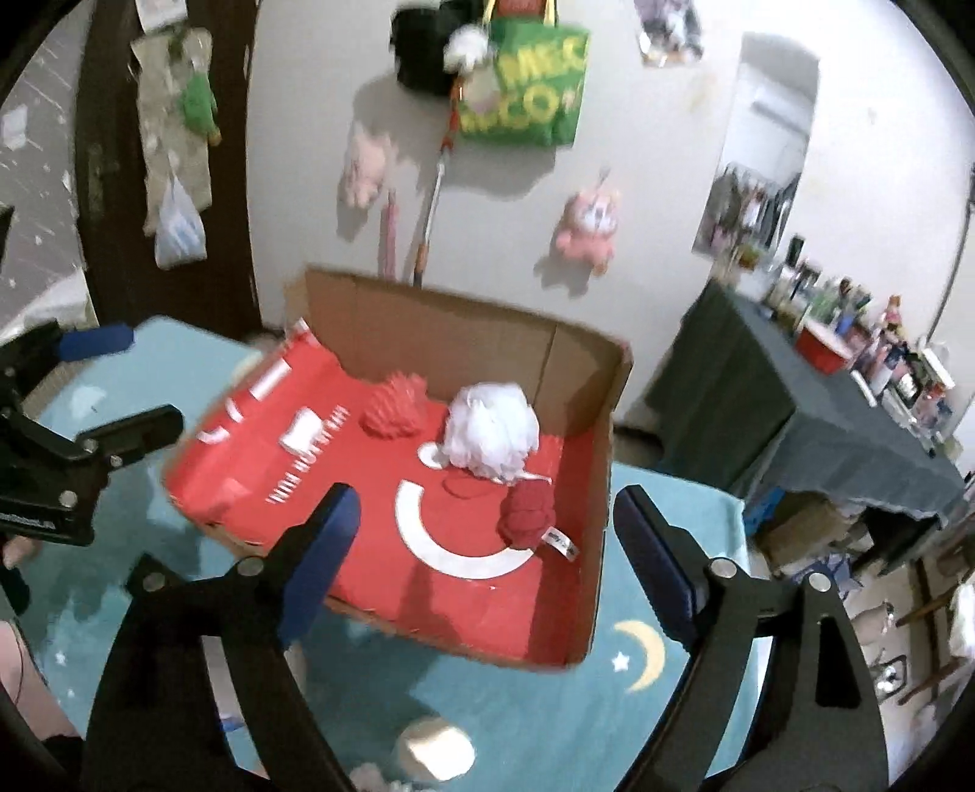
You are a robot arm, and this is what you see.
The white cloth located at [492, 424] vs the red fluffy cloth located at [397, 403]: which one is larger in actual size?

white cloth

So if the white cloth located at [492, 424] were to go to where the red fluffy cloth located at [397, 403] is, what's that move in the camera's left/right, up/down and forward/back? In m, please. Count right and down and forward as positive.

-0.090, -0.018, 0.021

